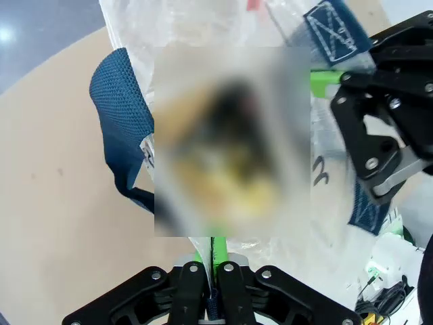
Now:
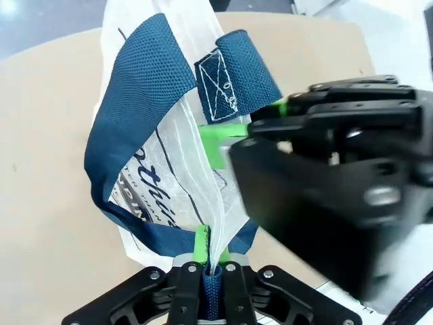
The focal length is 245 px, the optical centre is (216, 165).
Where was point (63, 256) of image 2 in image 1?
[125, 244]
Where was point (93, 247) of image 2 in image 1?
[153, 228]
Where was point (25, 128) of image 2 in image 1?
[64, 131]
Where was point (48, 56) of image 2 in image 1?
[70, 60]
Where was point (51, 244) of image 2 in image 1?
[111, 235]
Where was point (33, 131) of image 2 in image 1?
[73, 132]
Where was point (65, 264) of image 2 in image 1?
[128, 251]
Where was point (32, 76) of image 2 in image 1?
[59, 82]
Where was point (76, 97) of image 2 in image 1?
hidden
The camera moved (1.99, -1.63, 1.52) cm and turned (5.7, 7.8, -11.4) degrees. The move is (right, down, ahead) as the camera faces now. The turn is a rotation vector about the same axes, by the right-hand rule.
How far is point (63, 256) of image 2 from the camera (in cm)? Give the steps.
Same point in image 1: (125, 244)
Lens distortion: too large to triangulate
Depth by eye ≈ 31.9 cm
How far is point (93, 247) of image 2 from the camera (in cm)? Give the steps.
Same point in image 1: (153, 228)
Lens distortion: too large to triangulate
Depth by eye ≈ 33.4 cm
